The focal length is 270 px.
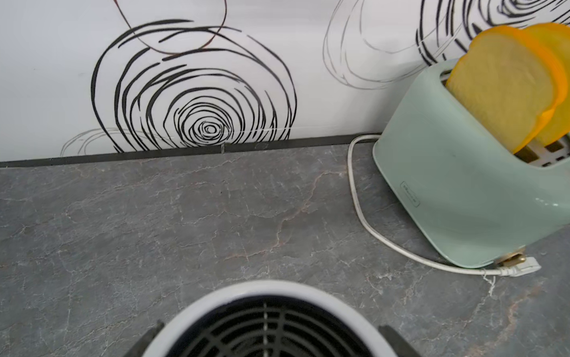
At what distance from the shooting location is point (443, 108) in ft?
1.096

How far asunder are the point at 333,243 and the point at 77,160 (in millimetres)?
436

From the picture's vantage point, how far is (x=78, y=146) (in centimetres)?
42.5

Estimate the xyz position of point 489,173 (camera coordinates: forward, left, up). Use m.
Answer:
(0.302, -0.216, 0.005)

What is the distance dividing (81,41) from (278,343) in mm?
394

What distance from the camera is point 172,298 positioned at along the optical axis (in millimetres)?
327

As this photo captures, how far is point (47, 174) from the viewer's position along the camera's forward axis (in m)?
0.392

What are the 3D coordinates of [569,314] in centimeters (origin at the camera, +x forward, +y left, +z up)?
(38.6, -38.7, -17.4)

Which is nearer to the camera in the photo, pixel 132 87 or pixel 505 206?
pixel 505 206

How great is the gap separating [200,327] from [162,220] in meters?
0.342

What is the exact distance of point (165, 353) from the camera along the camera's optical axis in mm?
65

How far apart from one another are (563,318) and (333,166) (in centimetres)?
36.3

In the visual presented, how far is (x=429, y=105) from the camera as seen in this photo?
346 millimetres

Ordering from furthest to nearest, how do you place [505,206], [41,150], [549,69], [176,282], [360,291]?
1. [41,150]
2. [360,291]
3. [176,282]
4. [505,206]
5. [549,69]

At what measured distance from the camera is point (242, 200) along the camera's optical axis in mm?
413

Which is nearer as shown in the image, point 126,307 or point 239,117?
point 126,307

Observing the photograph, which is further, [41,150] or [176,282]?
[41,150]

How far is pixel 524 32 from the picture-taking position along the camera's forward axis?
269mm

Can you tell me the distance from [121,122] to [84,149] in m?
0.089

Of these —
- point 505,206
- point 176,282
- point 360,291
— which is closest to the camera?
point 505,206

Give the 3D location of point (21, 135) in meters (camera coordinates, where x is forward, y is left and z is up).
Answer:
(0.388, 0.406, 0.062)

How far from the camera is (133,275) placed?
335 millimetres

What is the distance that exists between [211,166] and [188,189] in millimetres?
52
